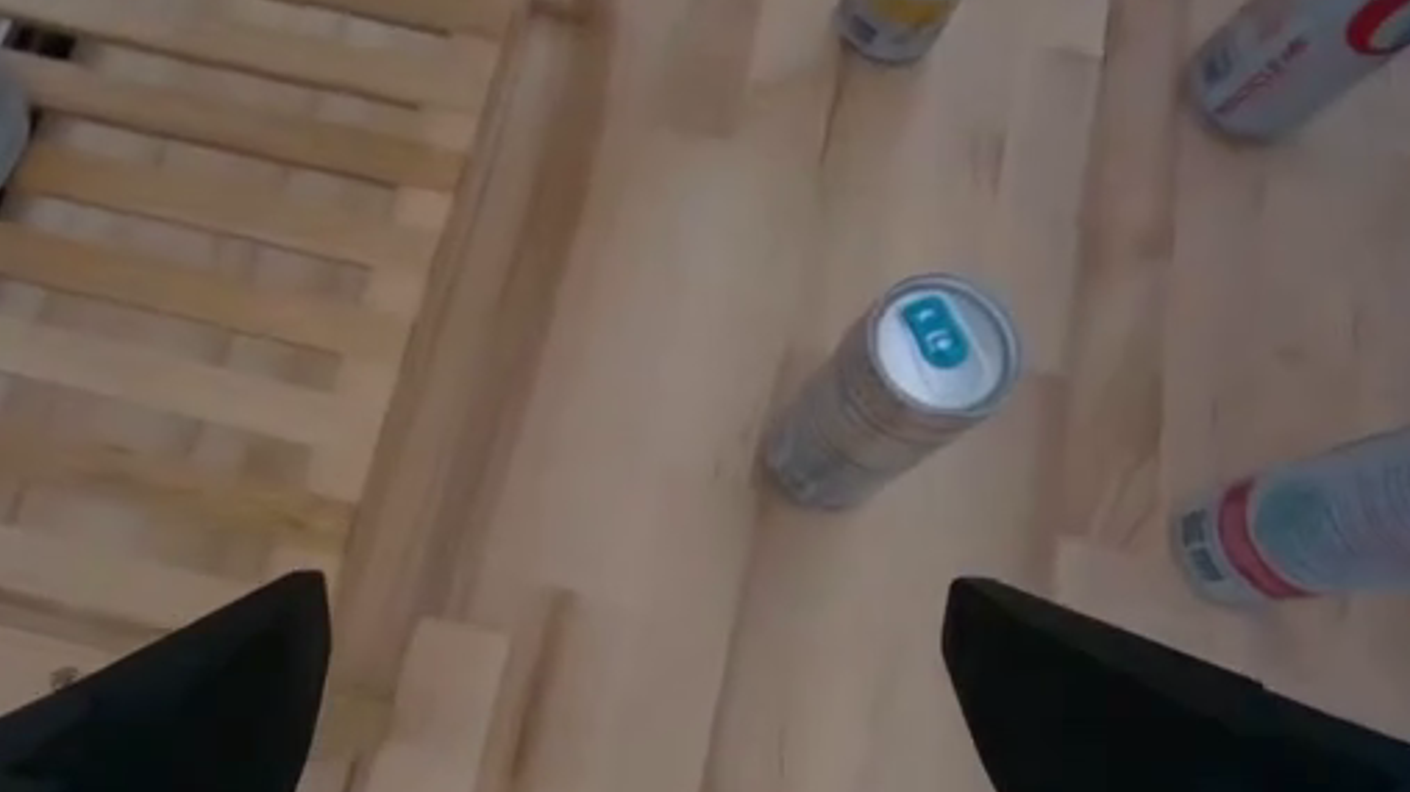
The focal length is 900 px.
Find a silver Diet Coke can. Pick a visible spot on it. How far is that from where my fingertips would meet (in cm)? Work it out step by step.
Where the fingertips would meet: pixel (662, 627), depth ≈ 11.0 cm
Silver Diet Coke can: pixel (1336, 526), depth ≈ 33.3 cm
Forward = object depth - fingertip depth = 33.3 - 11.0 = 22.3 cm
Right of the fingertips ≈ 27.3 cm
Down from the fingertips ≈ 0.2 cm
Total distance = √(forward² + right² + down²) = √(22.3² + 27.3² + 0.2²) = 35.3 cm
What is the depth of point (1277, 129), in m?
0.46
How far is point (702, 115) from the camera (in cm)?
46.4
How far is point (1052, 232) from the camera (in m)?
0.46
